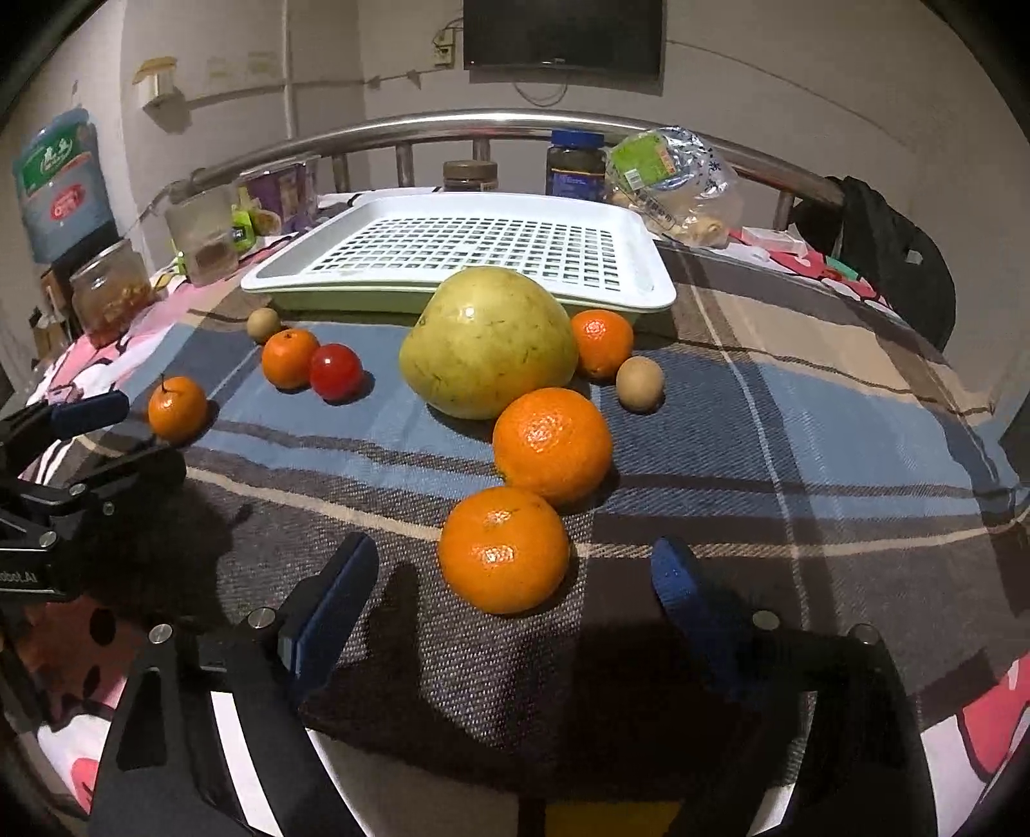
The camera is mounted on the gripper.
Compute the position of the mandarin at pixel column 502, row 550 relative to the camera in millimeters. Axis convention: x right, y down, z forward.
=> (-3, 33, 107)
